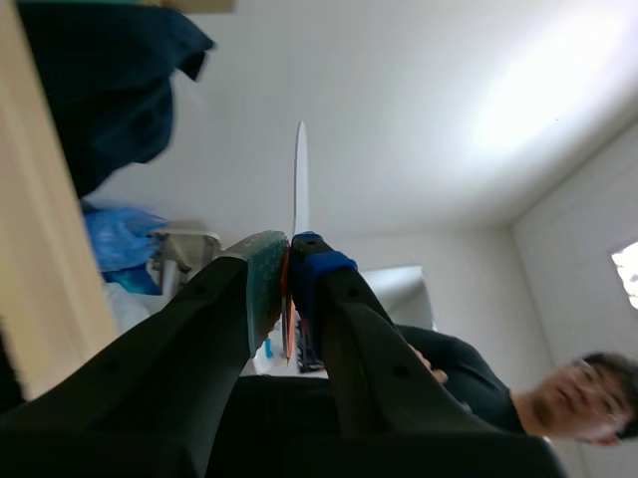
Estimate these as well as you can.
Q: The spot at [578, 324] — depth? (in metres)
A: That's 1.99 m.
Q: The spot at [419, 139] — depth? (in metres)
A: That's 1.50 m.
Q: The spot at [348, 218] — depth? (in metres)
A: That's 2.13 m.
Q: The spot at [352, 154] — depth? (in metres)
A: That's 1.56 m.
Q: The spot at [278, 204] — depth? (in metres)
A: That's 1.90 m.
